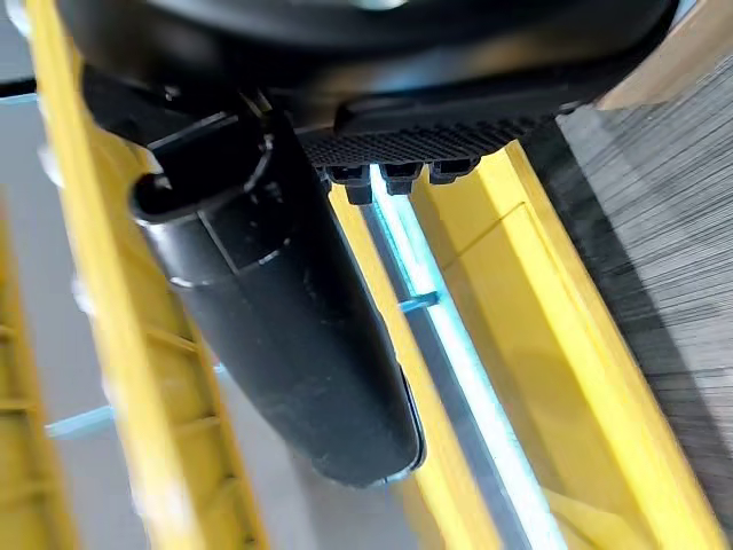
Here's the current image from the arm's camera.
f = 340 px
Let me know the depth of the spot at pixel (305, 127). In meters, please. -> 0.06 m.
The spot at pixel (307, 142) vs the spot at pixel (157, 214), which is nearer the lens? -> The spot at pixel (157, 214).
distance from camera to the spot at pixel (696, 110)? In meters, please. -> The spot at pixel (696, 110) sits about 0.56 m away.
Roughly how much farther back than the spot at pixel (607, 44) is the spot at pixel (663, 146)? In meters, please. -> Close to 0.57 m.
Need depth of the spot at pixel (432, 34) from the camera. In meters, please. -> I'd say 0.04 m.
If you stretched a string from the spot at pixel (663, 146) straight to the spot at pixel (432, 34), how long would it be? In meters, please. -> 0.80 m or so.
